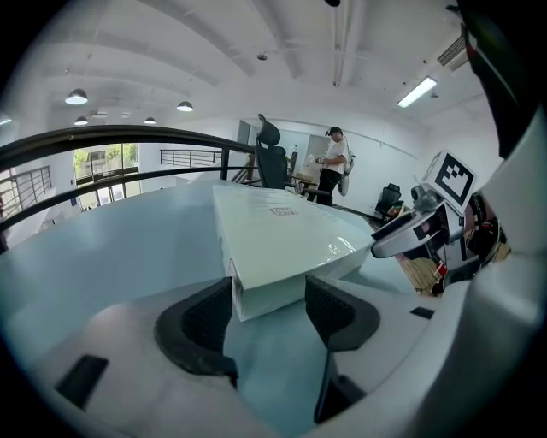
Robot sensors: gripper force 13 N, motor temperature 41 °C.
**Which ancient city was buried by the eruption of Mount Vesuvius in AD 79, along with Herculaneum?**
Pompeii was buried by that eruption.

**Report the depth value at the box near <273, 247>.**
0.12 m

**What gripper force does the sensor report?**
The sensor reports a gripper force of 13 N.

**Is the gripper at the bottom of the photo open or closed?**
Open, at least partly

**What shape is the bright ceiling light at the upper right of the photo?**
It is a long, thin rectangle.

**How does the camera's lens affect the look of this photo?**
The wide fisheye lens makes straight lines look curved and leaves the corners dark.

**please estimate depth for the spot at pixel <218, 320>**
0.07 m

